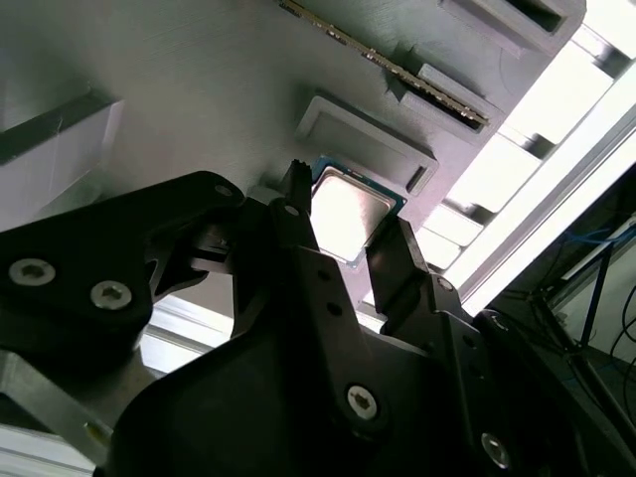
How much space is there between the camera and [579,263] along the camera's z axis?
0.94 m

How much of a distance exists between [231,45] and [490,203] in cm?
13.7

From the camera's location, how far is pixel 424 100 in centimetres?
13.4

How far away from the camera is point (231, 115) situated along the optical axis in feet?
0.53

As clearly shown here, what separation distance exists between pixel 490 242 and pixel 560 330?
1044 mm

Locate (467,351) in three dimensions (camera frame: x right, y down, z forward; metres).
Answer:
(0.035, 0.027, 0.091)

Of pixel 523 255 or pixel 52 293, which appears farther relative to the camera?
pixel 523 255

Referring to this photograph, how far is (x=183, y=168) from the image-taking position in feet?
0.57

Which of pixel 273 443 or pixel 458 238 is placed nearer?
pixel 273 443

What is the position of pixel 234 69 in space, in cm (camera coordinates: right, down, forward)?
(-3.2, -6.5, 15.2)

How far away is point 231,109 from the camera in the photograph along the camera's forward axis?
0.16 meters

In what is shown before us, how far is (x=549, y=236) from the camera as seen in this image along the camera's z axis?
198mm

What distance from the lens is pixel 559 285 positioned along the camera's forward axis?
117.4cm

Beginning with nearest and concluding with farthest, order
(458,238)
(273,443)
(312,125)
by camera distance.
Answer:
(273,443) → (312,125) → (458,238)

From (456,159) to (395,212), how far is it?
0.138ft

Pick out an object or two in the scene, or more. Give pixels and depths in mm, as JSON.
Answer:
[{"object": "cpu", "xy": [348, 209], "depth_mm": 152}]

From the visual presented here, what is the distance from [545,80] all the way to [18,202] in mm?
196

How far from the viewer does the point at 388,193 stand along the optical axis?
0.494 ft
